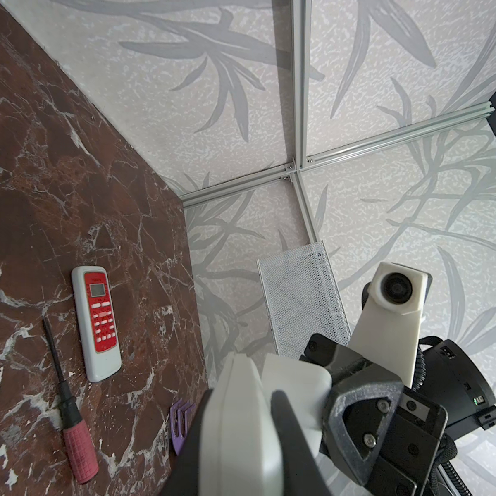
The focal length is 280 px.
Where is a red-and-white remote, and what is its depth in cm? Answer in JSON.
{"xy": [89, 276], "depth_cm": 35.6}
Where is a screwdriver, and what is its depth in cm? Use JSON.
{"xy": [77, 439], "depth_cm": 28.4}
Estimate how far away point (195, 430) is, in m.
0.08
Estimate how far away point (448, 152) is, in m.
0.81
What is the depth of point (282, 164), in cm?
86.9
